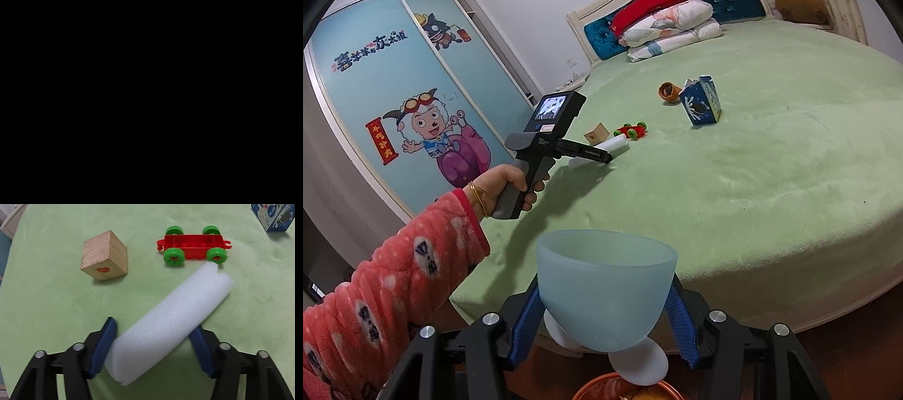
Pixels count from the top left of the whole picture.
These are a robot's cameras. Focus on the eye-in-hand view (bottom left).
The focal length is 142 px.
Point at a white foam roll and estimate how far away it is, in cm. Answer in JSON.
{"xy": [172, 319], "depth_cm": 9.4}
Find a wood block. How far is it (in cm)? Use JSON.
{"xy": [104, 256], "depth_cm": 11.7}
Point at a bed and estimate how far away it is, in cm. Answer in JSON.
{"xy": [266, 310], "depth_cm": 10.0}
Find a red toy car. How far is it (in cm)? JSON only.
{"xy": [194, 247], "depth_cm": 12.7}
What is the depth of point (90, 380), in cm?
10.0
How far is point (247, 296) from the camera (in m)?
0.110
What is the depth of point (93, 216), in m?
0.203
